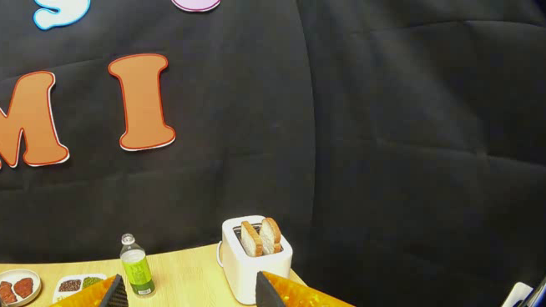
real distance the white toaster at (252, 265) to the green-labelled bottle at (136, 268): 0.279 metres
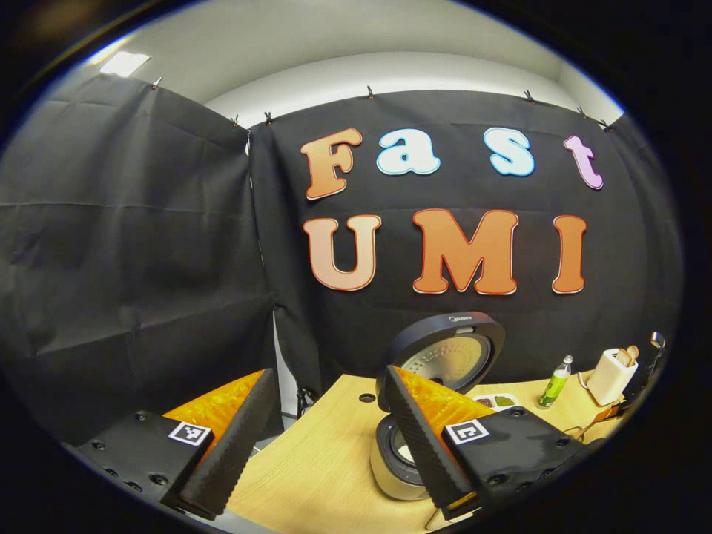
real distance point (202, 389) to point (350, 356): 0.625 metres
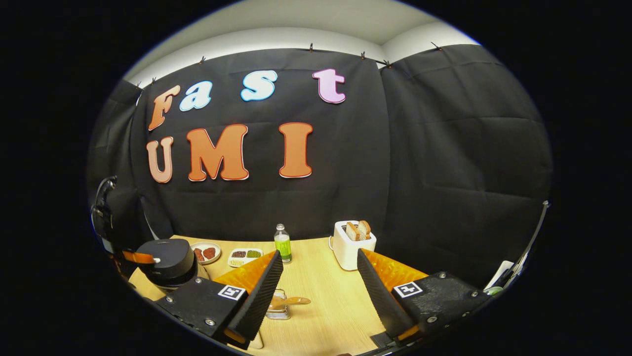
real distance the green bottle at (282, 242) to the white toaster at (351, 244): 0.264 metres
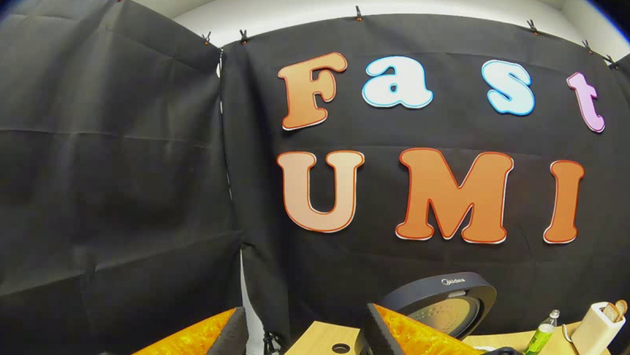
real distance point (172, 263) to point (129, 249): 0.160 metres
